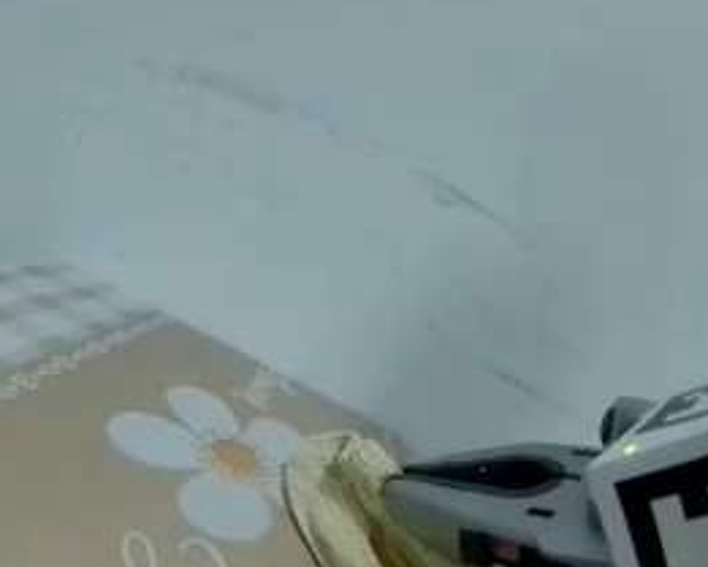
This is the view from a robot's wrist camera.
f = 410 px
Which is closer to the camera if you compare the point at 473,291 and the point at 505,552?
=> point at 505,552
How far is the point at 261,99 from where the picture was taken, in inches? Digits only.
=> 19.4
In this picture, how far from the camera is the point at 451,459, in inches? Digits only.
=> 8.5
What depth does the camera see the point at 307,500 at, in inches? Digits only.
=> 9.7
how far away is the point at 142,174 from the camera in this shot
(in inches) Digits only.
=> 19.4
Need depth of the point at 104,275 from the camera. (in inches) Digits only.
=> 19.5
